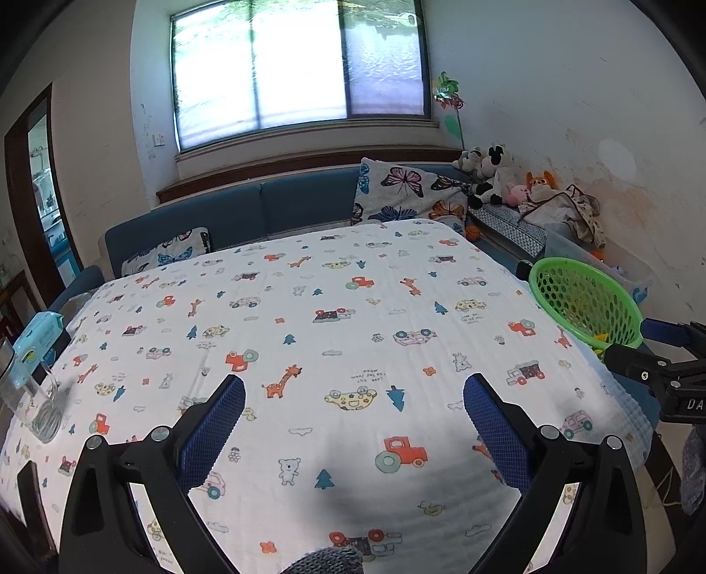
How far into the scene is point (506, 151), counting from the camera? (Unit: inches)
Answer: 43.6
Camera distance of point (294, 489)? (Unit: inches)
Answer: 7.2
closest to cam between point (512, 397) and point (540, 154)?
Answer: point (512, 397)
